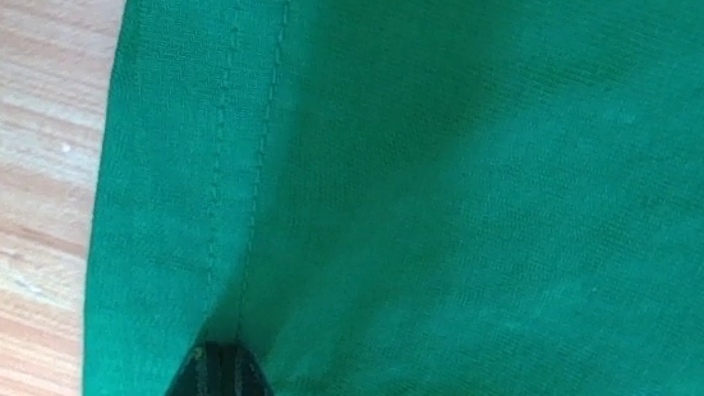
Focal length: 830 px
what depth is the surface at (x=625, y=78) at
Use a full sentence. The camera is separated from the surface at (x=625, y=78) by 11 cm.
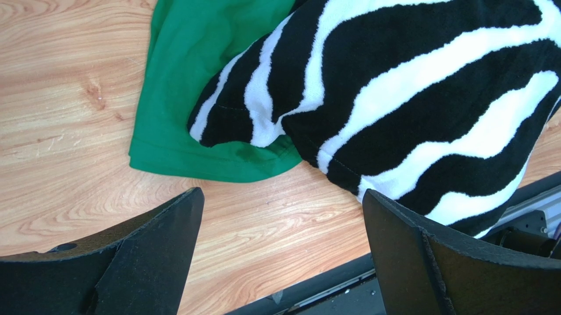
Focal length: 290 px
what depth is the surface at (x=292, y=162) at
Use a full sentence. The camera is separated from the surface at (x=292, y=162) by 36 cm.
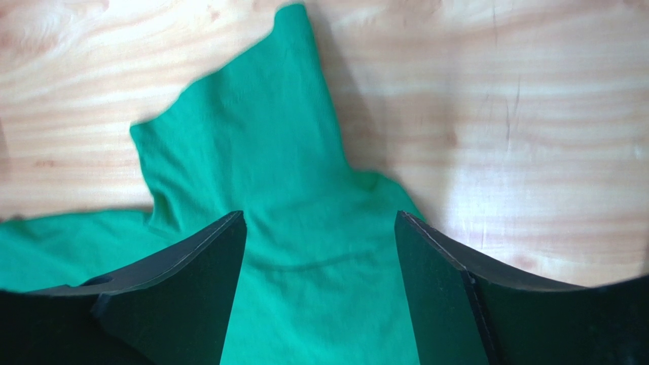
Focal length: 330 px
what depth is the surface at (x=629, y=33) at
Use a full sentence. The camera is separated from the surface at (x=629, y=33) by 16 cm.
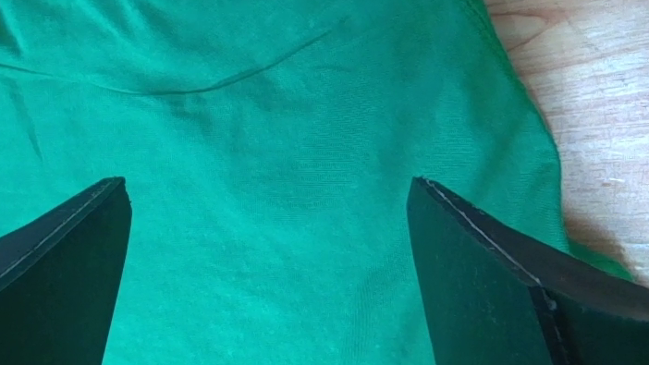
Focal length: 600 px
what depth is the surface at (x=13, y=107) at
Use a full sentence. The camera is separated from the surface at (x=13, y=107) by 26 cm.
